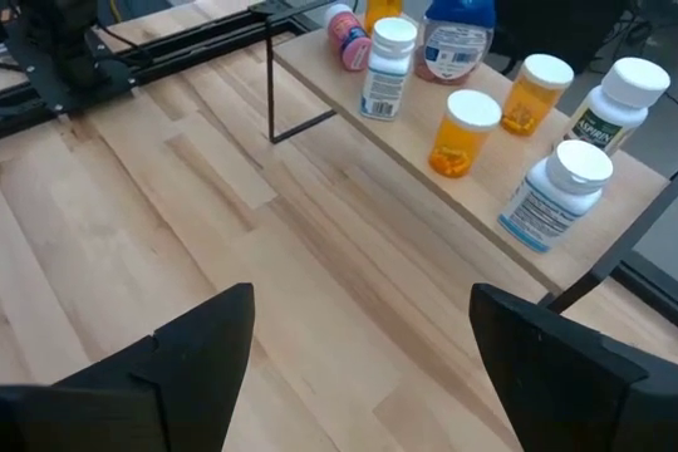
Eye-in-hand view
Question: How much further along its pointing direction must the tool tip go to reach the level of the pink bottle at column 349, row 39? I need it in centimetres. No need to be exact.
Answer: Roughly 39 centimetres

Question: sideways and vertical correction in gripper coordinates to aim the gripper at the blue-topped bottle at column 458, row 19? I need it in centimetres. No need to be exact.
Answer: 12 centimetres right; 11 centimetres up

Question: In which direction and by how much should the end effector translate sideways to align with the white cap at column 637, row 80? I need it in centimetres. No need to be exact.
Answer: 24 centimetres right

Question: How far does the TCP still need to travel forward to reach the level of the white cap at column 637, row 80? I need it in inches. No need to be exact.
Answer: Roughly 10 inches

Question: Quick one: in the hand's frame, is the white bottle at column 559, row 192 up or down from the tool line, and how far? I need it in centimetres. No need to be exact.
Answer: 2 centimetres down

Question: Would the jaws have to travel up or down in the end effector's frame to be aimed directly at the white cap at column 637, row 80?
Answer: Up

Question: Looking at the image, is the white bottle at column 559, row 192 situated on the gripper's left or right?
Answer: Right

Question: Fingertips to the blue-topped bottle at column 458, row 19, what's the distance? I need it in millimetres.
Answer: Roughly 381 millimetres

